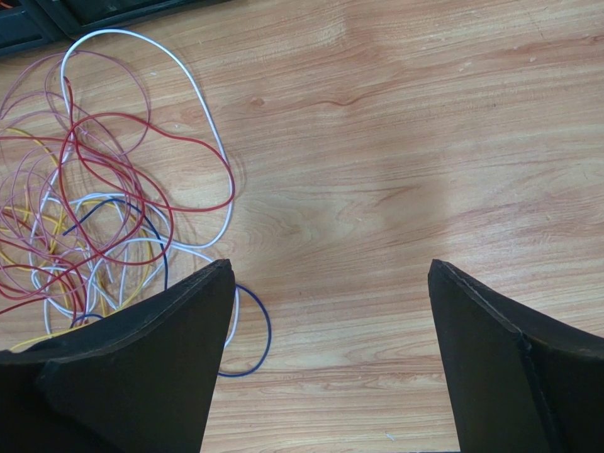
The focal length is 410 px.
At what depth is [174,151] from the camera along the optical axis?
30.1 centimetres

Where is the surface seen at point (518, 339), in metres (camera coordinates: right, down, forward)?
(0.042, 0.022, 0.076)

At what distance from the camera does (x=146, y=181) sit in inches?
12.22

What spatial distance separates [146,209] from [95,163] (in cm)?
5.3

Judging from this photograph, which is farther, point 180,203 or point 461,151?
point 180,203

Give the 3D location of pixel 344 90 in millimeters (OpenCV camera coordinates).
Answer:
(28, -88, 262)

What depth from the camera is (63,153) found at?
327mm

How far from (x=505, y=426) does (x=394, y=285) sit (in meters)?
0.189

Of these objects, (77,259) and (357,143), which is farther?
(77,259)

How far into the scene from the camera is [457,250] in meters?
0.256

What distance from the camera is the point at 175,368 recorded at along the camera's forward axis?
100mm

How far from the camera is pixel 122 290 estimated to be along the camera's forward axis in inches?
12.94

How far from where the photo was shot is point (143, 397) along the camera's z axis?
0.083 m

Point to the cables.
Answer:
[76, 217]

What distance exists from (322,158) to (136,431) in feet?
0.702

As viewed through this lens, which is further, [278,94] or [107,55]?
[107,55]

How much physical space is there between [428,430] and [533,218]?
16.2 centimetres

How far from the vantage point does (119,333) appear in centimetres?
8.6
